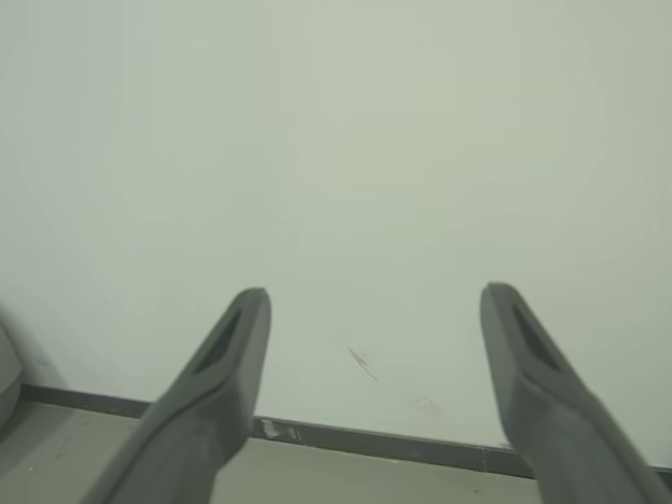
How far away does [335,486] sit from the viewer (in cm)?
74.2

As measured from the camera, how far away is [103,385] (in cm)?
98.7

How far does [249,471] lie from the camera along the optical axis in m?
0.81

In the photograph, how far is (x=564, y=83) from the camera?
0.45 meters

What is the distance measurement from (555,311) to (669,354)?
120 millimetres

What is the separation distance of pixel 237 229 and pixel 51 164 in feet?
1.01

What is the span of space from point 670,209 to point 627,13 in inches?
6.78

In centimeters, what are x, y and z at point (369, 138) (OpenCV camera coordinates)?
(3.7, -11.7, 55.0)

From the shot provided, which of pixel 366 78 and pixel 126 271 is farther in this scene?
pixel 126 271

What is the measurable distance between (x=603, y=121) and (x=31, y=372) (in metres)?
1.12

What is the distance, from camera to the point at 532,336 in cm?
9.0

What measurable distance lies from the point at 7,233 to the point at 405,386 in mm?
701

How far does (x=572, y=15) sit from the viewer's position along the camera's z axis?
427mm

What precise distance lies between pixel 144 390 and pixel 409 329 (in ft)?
1.80

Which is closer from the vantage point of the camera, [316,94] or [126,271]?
[316,94]

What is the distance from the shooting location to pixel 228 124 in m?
0.61

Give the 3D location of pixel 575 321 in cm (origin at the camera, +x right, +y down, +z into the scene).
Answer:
(25.7, 7.4, 54.9)

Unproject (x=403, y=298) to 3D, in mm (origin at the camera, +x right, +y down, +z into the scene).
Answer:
(82, 56, 625)

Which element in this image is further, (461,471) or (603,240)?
(461,471)

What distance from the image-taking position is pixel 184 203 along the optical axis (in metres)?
0.69

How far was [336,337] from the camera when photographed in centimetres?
69.9
